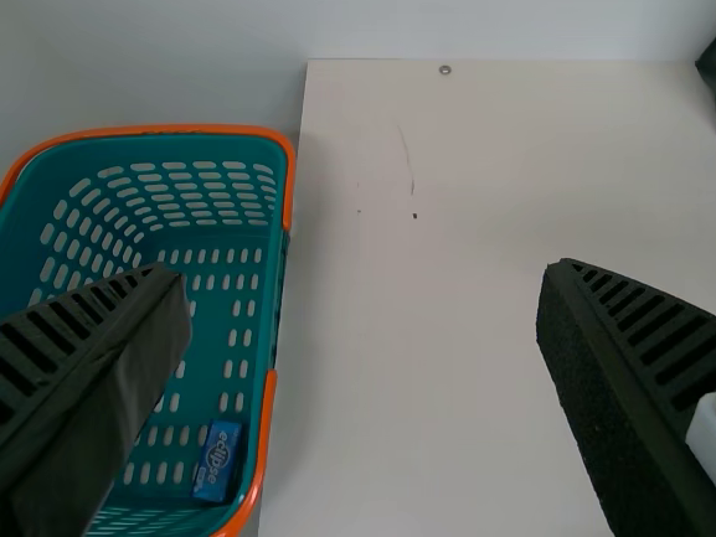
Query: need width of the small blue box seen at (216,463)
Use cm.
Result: 3.7 cm
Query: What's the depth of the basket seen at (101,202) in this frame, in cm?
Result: 54.4 cm
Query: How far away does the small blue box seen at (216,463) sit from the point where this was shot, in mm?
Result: 500 mm
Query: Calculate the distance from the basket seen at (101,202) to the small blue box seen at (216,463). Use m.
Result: 0.314 m
